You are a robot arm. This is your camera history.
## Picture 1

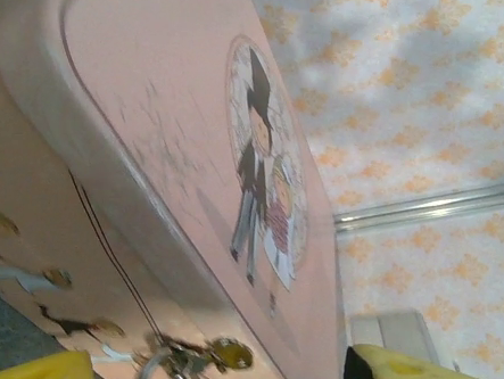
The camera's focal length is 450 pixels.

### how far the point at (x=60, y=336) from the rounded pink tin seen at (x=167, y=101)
approximately 0.110 m

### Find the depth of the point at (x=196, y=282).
approximately 0.124 m

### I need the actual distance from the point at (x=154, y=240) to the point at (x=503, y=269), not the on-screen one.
approximately 0.831 m

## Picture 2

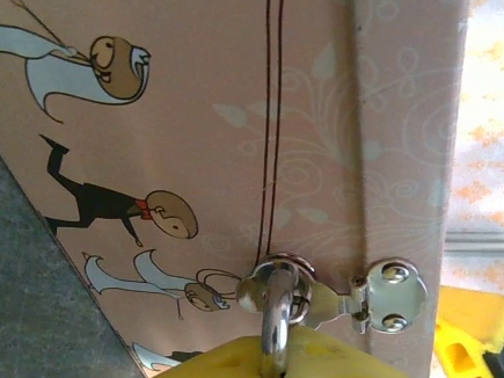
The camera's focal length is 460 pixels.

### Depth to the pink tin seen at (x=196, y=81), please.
approximately 0.073 m

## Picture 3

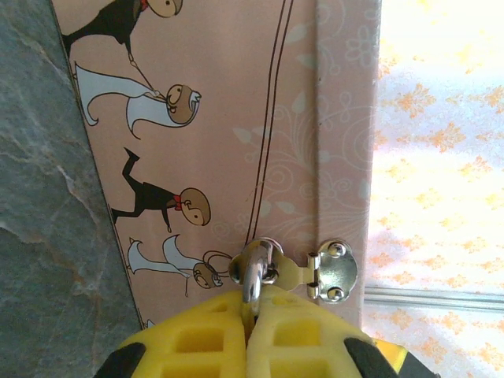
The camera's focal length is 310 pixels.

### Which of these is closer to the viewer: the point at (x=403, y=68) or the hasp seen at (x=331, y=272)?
the hasp seen at (x=331, y=272)

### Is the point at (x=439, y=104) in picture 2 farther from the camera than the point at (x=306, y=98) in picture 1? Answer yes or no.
no

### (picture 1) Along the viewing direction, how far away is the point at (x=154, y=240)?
approximately 0.113 m

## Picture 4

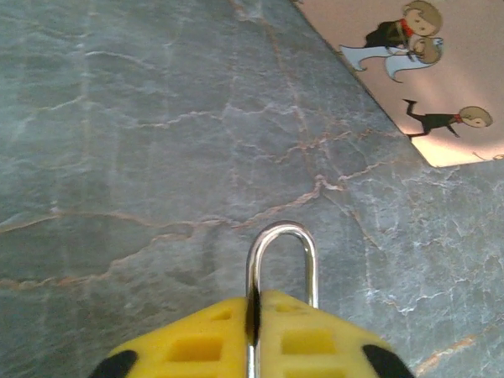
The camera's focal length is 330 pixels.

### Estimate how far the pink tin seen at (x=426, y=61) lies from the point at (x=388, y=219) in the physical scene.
approximately 0.067 m

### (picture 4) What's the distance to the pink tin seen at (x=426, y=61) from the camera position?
approximately 0.119 m

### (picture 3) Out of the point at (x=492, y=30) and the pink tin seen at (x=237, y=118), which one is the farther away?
the point at (x=492, y=30)

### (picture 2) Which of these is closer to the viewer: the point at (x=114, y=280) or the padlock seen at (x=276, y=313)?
the padlock seen at (x=276, y=313)

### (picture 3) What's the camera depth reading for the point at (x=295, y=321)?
approximately 0.071 m

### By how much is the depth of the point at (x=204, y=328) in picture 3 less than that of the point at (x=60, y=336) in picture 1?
0.099 m

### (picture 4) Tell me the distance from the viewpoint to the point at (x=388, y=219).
approximately 0.149 m

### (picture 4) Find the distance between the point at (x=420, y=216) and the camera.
approximately 0.162 m

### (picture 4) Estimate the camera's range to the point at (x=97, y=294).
approximately 0.087 m

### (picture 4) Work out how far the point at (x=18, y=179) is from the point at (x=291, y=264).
approximately 0.087 m

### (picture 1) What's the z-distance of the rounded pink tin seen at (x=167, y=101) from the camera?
approximately 0.123 m

